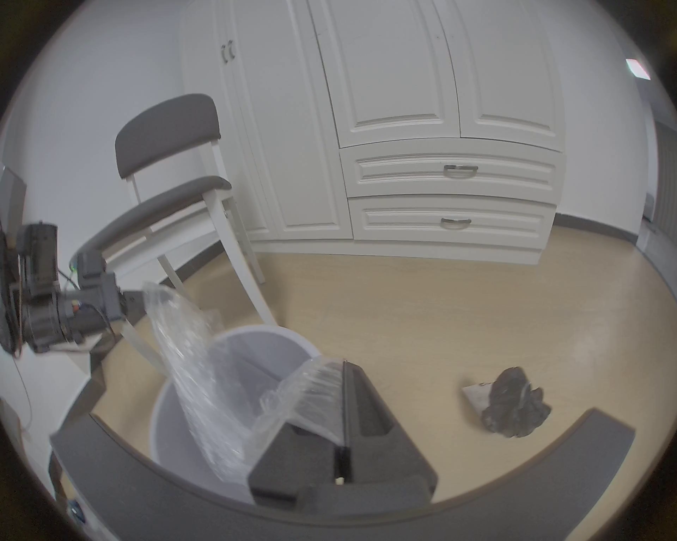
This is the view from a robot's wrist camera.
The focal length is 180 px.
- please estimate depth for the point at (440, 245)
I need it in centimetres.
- 65.6 centimetres
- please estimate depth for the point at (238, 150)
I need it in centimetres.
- 68.2 centimetres
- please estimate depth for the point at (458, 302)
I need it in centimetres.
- 49.0 centimetres
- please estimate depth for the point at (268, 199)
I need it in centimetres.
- 79.6 centimetres
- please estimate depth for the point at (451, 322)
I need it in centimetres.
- 43.7 centimetres
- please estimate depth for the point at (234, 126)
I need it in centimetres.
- 61.4 centimetres
